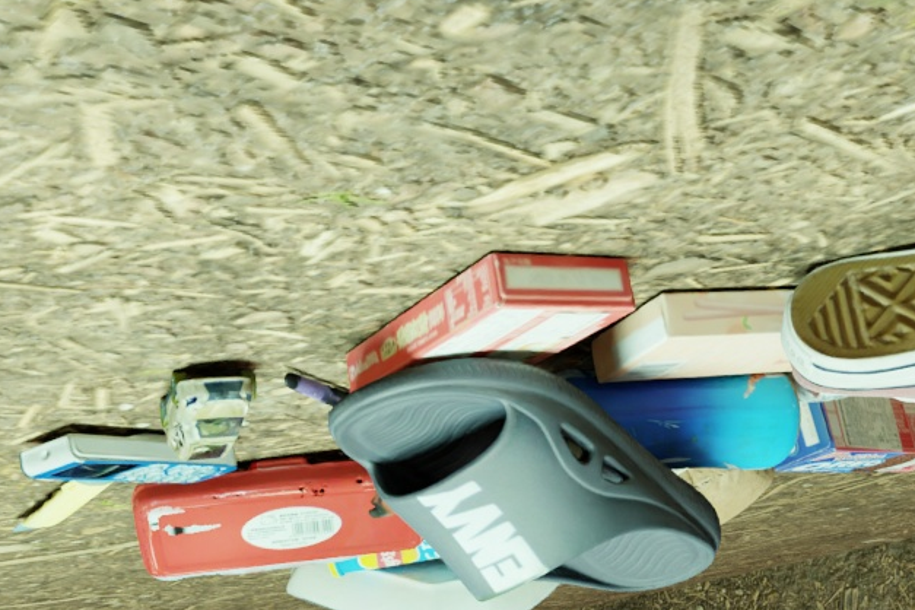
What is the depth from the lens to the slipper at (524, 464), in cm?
69.7
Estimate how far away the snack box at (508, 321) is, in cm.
64.4
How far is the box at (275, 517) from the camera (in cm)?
95.9
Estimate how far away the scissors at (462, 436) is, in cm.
84.7
